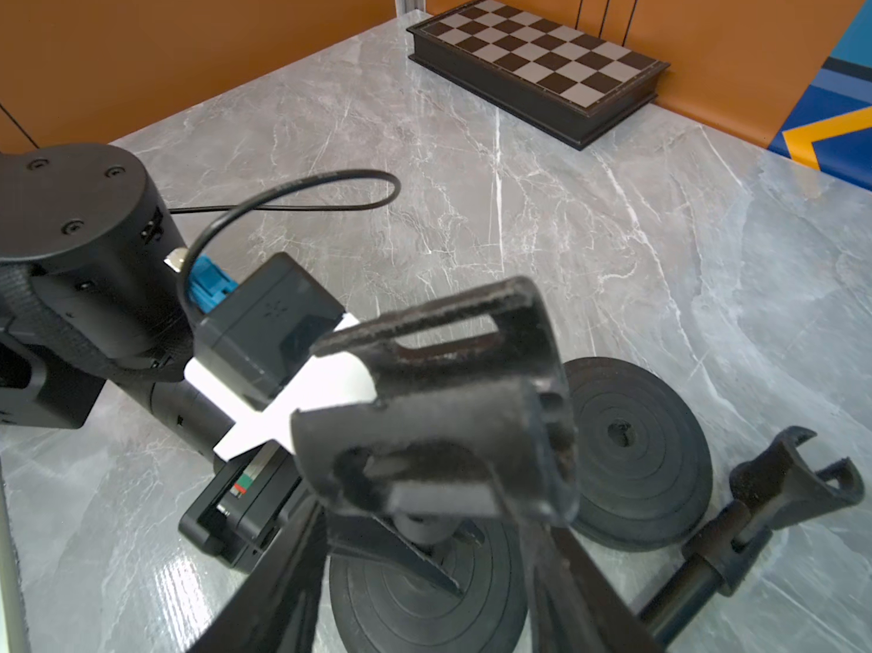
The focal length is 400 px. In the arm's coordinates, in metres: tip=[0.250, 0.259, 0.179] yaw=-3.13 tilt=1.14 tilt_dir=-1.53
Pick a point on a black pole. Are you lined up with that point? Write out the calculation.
Black pole: pixel (686, 592)
Where the gripper would land, going straight down: (445, 585)
Offset right in the image ≈ 0.122 m
Offset up in the image ≈ -0.004 m
Image right, in the arm's axes = (cos(yaw), sin(yaw)) = (cos(-3.13), sin(-3.13)) = (-1.000, -0.012)
Image up, in the arm's axes = (-sin(yaw), cos(yaw)) = (0.012, -1.000)
Move = offset right × image right + offset up × image up = 0.122 × (-1.000, -0.012) + (-0.004) × (0.012, -1.000) = (-0.122, 0.003) m
Target = tip + move = (0.250, 0.259) + (-0.122, 0.003) = (0.128, 0.262) m
Length of the move = √((-0.122)² + 0.003²) = 0.122 m
Lined up (within 0.02 m)? 0.122 ≥ 0.02, so no
